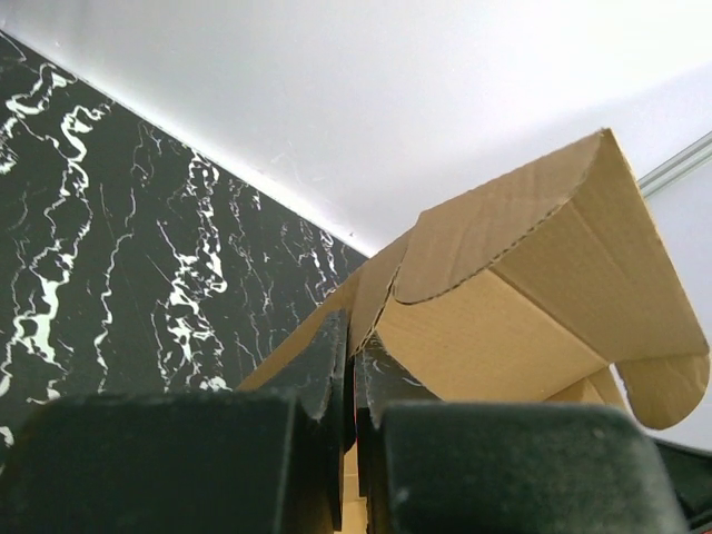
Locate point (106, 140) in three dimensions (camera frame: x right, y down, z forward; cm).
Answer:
(-24.6, -12.8, 42.1)

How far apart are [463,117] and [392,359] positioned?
594 mm

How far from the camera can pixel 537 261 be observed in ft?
0.636

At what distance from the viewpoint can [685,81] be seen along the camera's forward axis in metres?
0.663

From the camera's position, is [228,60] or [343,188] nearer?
[228,60]

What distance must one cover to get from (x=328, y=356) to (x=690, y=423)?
76.8 cm

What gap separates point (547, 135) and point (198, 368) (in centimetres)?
62.0

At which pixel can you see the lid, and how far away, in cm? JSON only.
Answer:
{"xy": [523, 278], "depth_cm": 20.6}

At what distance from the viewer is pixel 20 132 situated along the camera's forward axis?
348 millimetres

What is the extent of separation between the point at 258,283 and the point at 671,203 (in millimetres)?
753

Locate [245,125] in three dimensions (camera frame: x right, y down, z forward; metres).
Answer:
(-0.145, -0.188, 0.557)

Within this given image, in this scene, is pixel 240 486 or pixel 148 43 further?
pixel 148 43

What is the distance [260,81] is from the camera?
52.1 cm

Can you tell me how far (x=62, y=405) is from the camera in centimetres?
3.4

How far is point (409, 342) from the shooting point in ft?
0.656

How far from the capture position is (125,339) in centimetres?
30.9

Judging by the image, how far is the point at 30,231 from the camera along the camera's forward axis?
0.303 m

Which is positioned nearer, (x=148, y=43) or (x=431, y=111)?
(x=148, y=43)
